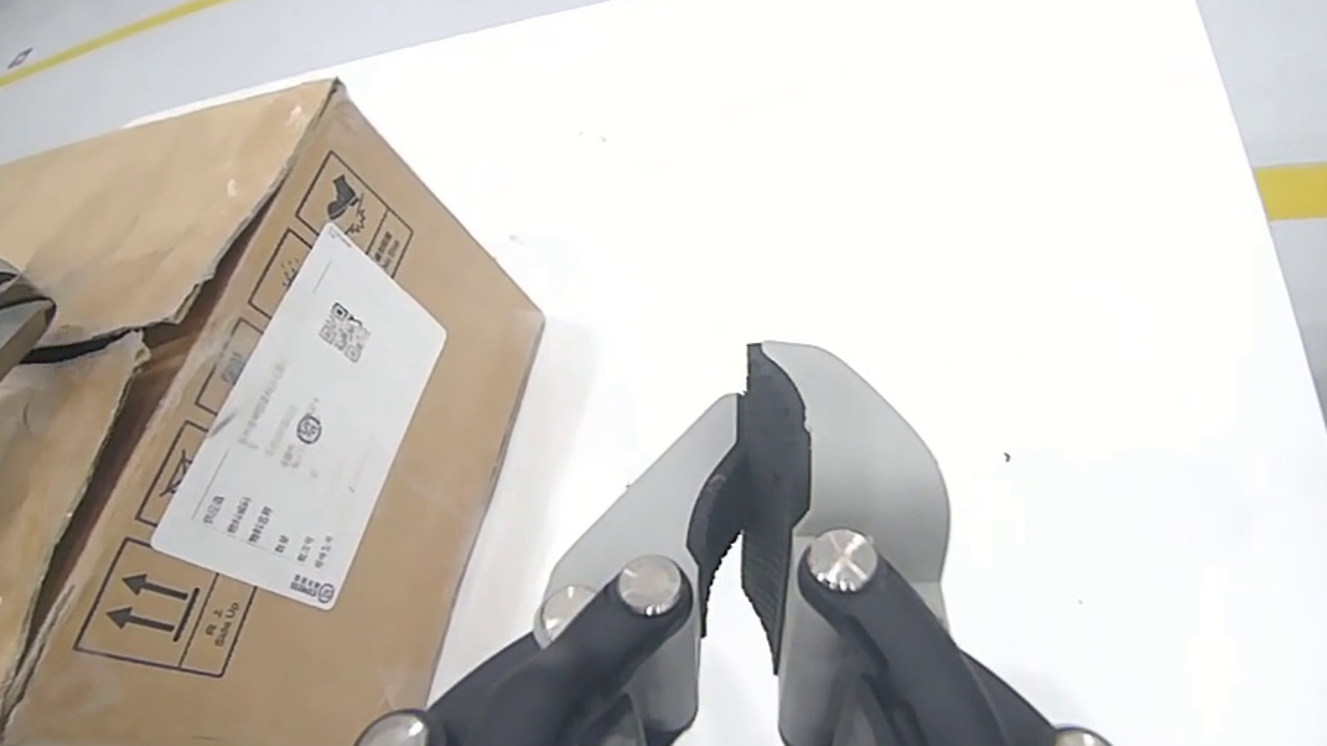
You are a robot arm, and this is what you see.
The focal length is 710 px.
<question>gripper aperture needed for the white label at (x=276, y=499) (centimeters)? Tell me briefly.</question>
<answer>The real width of the white label at (x=276, y=499) is roughly 6.8 cm.</answer>
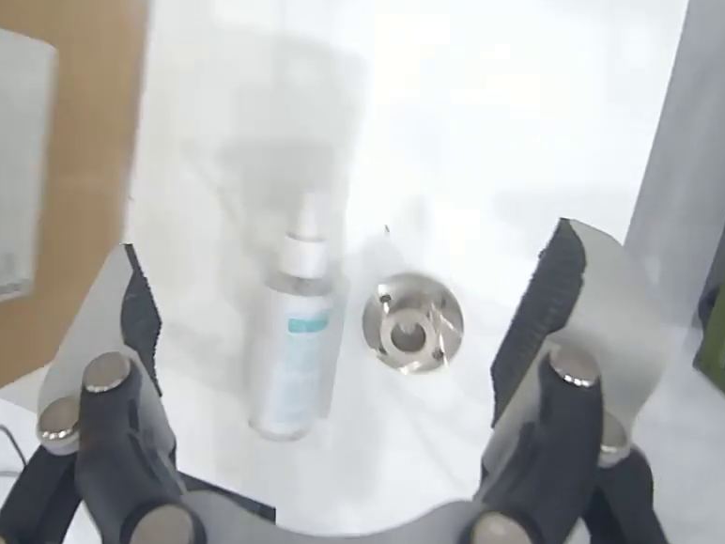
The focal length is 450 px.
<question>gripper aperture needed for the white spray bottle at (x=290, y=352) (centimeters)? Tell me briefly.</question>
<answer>The real width of the white spray bottle at (x=290, y=352) is roughly 3.8 cm.</answer>
